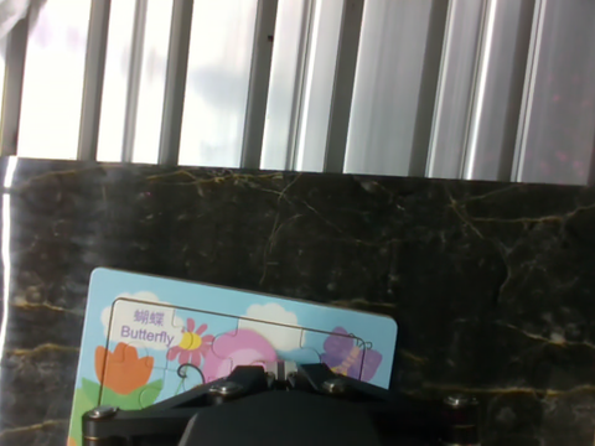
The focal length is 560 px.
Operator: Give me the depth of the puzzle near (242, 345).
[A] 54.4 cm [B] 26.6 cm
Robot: B
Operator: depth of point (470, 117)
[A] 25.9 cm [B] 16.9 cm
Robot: A
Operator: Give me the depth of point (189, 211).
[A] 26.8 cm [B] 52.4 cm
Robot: A
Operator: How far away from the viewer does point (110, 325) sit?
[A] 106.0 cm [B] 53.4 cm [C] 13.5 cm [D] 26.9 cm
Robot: D
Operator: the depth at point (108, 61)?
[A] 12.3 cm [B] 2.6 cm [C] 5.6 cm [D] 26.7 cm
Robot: D
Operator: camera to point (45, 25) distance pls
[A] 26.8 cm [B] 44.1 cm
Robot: A
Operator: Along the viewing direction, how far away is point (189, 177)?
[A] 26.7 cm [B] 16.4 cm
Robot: A
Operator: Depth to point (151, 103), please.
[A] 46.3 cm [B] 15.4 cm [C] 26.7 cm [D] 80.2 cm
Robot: C
